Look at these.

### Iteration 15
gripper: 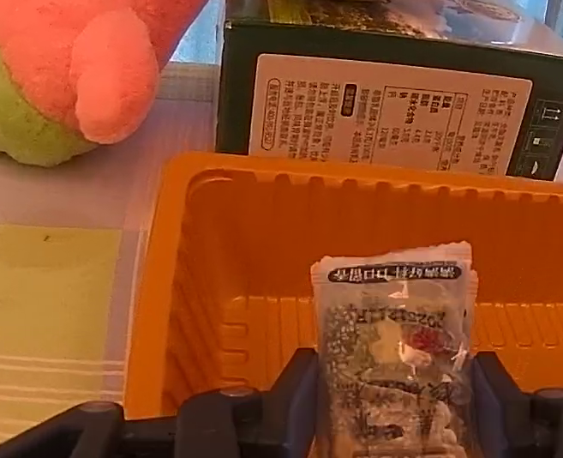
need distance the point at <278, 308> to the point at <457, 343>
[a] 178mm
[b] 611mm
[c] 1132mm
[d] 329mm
[a] 178mm
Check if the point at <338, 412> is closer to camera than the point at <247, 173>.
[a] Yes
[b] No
[a] Yes
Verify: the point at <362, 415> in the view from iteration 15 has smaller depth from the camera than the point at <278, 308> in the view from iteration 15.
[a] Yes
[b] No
[a] Yes
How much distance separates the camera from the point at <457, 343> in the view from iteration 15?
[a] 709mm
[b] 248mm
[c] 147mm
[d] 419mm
[c] 147mm

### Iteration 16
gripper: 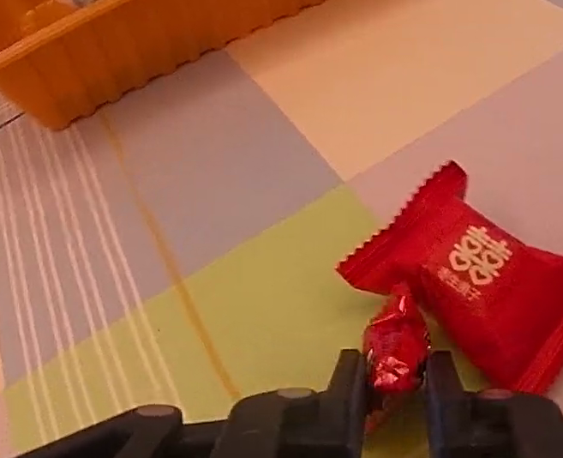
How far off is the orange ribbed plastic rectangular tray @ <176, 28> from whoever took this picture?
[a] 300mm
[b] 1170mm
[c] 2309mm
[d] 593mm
[a] 300mm
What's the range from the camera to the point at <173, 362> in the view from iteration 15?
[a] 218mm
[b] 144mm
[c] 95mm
[a] 218mm
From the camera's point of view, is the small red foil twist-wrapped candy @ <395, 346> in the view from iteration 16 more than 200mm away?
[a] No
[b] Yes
[a] No
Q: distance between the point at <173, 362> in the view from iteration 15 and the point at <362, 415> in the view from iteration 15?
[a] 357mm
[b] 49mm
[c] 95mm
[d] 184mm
[c] 95mm
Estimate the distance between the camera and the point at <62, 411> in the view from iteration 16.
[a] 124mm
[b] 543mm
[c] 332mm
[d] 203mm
[d] 203mm
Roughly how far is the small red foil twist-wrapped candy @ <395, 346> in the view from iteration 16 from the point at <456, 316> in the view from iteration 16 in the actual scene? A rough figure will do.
21mm
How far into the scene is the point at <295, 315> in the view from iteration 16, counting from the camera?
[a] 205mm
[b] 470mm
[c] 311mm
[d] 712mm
[a] 205mm
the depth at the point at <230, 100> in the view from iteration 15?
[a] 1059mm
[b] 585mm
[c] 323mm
[c] 323mm
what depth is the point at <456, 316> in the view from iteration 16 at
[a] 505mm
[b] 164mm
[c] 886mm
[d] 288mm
[b] 164mm
